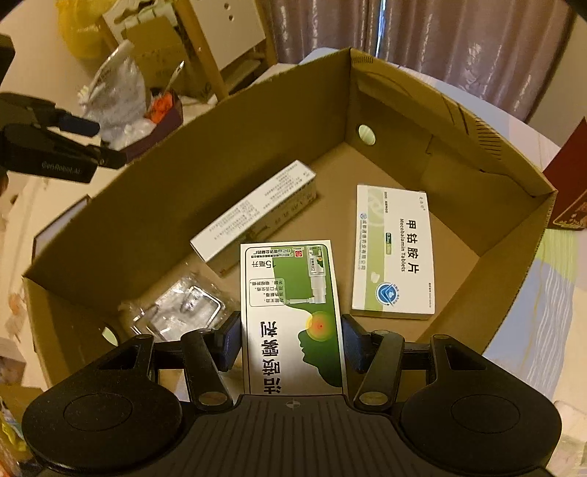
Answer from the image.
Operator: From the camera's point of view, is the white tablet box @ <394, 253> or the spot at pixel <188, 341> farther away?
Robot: white tablet box @ <394, 253>
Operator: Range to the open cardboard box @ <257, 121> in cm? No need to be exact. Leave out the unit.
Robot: 20
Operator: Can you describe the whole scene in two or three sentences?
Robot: An open brown cardboard box sits on a table, with small printed cartons and clear plastic packaging inside it. A black gripper reaches in from the bottom of the view, and another black gripper is visible at the upper left. Behind the table are a wooden chair and a curtain.
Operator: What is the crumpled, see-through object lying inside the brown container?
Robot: Clear plastic packaging
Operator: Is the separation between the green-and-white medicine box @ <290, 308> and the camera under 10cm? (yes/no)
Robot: No
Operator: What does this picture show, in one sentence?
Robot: A black gripper is over an open cardboard box that holds several small cartons and some clear plastic packaging.
